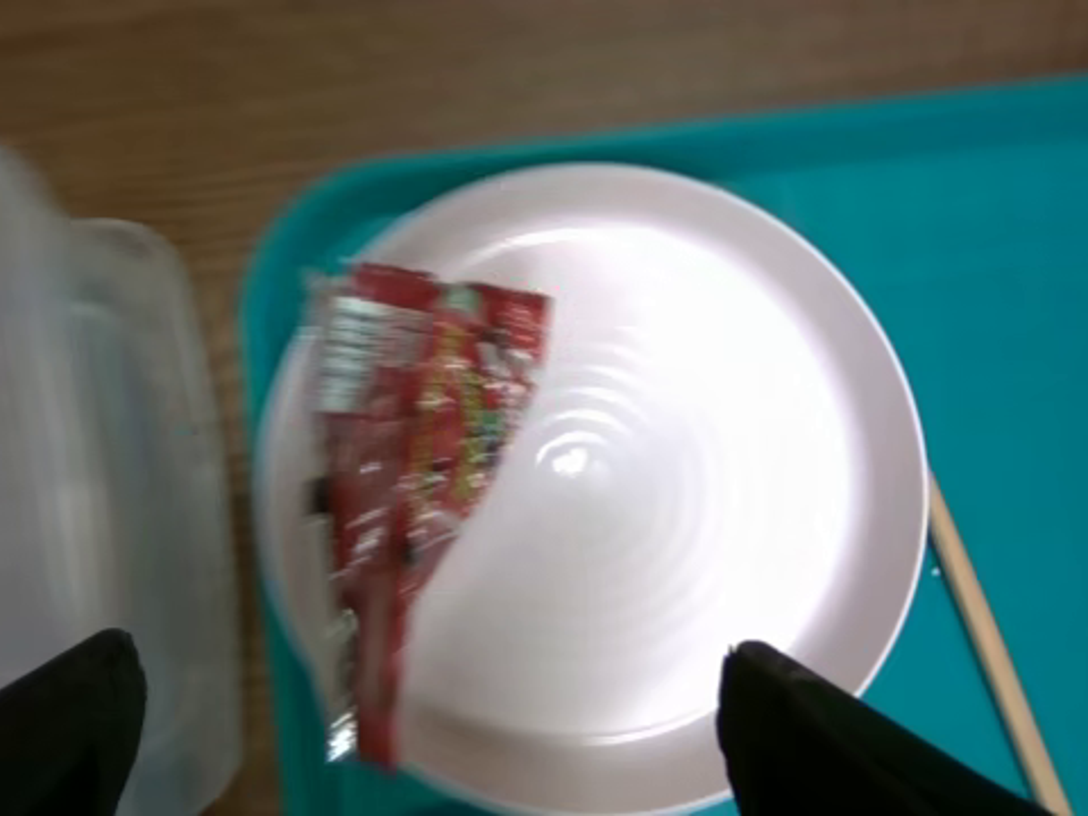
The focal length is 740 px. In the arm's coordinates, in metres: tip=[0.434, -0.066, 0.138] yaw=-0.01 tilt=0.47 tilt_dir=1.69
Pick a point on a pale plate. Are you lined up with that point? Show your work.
Pale plate: at (697, 522)
Spot straight below the gripper: (458, 535)
Error right in the image ~ 0.073 m
Error up in the image ~ 0.002 m
Image right, in the arm's axes = (cos(yaw), sin(yaw)) = (cos(-0.01), sin(-0.01)) = (1.000, -0.010)
Image up, in the arm's axes = (-sin(yaw), cos(yaw)) = (0.010, 1.000)
Move = error right * image right + error up * image up = 0.073 * (1.000, -0.010) + 0.002 * (0.010, 1.000) = (0.073, 0.001) m
Target = tip + move = (0.434, -0.066) + (0.073, 0.001) = (0.507, -0.065) m
Distance to move = sqrt(0.073**2 + 0.001**2) = 0.073 m
Lined up (within 0.02 m)? 0.073 >= 0.02, so no
